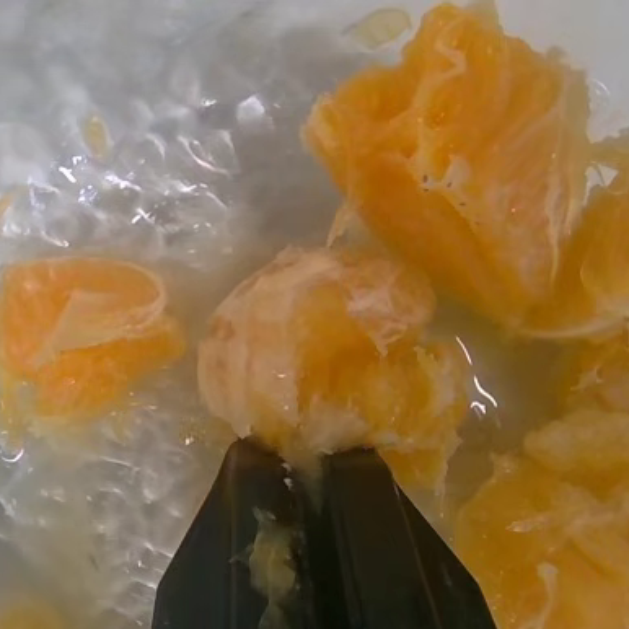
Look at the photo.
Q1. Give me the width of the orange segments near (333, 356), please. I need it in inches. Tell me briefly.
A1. The real-world width of the orange segments near (333, 356) is close to 1.5 in.

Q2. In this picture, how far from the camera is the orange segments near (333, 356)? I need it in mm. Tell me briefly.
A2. Relative to the camera, the orange segments near (333, 356) sits at a depth of 82 mm.

